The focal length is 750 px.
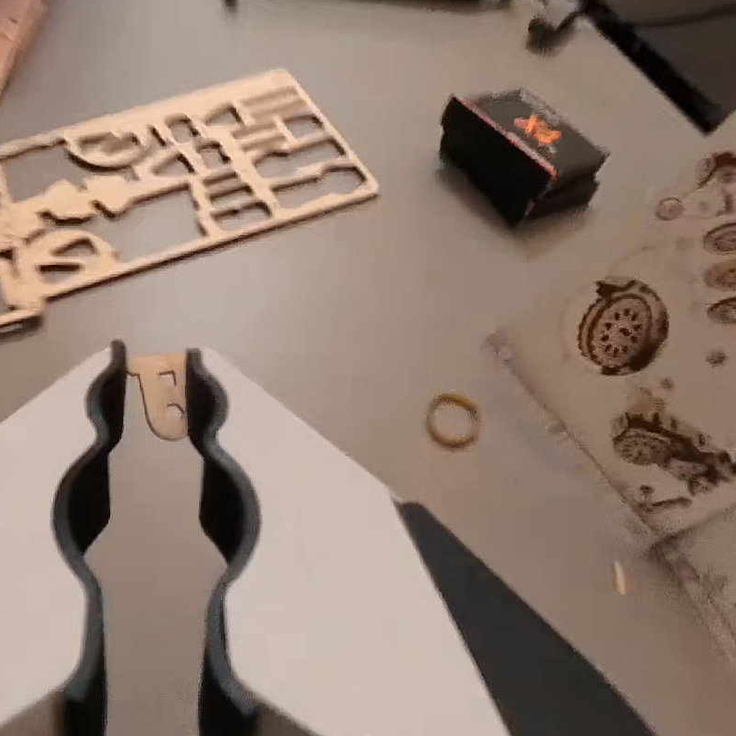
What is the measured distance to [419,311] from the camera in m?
0.31

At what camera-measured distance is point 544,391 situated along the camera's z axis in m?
0.27

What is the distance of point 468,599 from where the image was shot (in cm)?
8.5

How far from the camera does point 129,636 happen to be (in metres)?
0.21

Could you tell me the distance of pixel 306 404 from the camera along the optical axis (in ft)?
0.89

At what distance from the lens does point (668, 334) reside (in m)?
0.25

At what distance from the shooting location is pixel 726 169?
23.2 cm

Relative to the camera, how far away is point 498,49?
41.5 cm

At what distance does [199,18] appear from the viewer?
0.39 m
